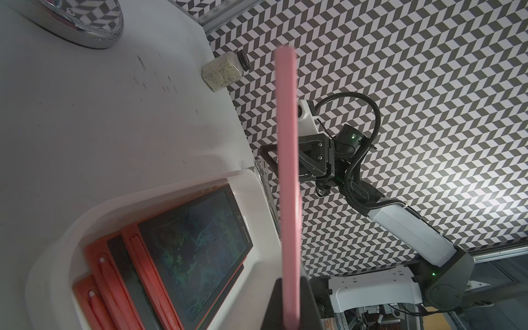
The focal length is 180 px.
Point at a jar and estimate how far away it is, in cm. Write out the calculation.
Location: (222, 71)
Edge pixels: (205, 81), (247, 57)
Size in the image = √((247 - 205)² + (81 - 57)²) = 48 px
True size ≈ 12.5 cm
Distance = focal length · true size / size in the image = 180 · 12.5 / 48 = 46.9 cm
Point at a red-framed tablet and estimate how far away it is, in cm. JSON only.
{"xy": [189, 246], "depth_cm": 25.1}
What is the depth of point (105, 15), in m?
0.25
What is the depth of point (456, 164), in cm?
59.9
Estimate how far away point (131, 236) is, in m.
0.20
